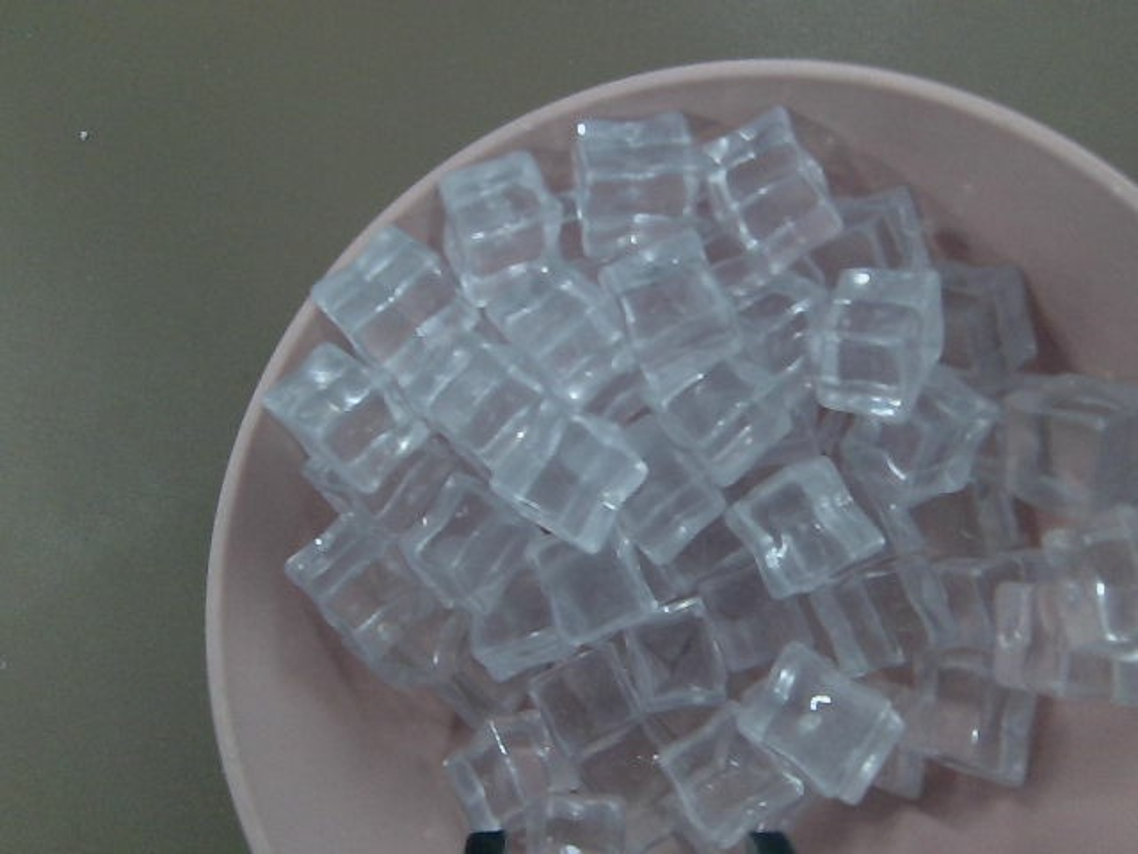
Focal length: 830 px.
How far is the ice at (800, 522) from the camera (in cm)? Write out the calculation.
Actual size ≈ 2.5 cm
Endpoints: (772, 477), (833, 575)
Size in pixels = √((833 - 772)² + (575 - 477)²) = 115 px
Distance = focal length × actual size / size in pixels = 830 × 2.5 / 115 = 18.0 cm
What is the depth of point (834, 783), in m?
0.175
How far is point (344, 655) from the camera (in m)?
0.199
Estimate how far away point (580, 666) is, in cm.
20.1
